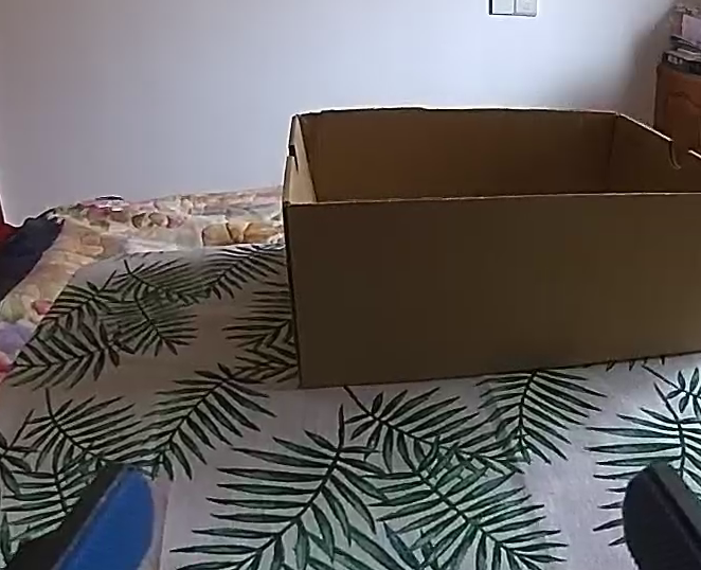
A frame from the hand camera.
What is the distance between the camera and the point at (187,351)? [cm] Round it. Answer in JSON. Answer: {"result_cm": 45}
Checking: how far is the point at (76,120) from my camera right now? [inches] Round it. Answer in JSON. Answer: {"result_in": 84}
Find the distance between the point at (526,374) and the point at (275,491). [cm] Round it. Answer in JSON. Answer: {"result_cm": 18}
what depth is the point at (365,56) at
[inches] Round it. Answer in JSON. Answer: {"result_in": 84}
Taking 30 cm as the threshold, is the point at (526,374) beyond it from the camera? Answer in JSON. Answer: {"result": true}
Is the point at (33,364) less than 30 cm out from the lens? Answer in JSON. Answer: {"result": false}
